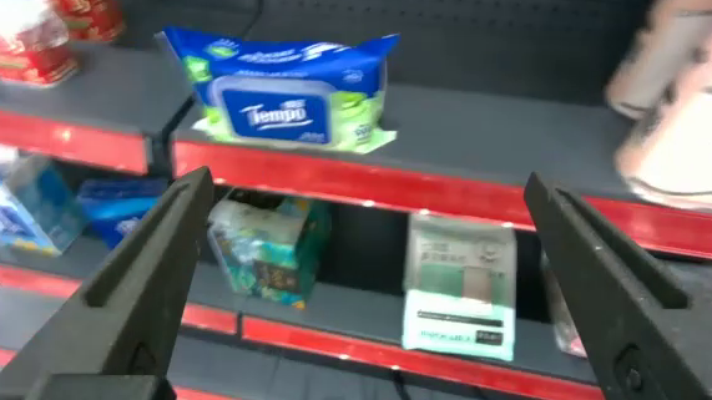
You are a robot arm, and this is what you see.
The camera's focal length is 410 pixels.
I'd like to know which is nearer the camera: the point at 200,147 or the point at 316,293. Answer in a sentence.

The nearer one is the point at 200,147.

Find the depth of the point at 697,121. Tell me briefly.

303 mm or so.

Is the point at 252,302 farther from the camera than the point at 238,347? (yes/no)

no

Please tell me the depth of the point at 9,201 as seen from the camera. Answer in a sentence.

That's 640 mm.

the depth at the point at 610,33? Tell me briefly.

Somewhere near 533 mm.

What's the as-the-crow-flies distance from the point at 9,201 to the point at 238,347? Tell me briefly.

Roughly 599 mm.

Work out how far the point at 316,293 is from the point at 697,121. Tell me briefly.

approx 565 mm

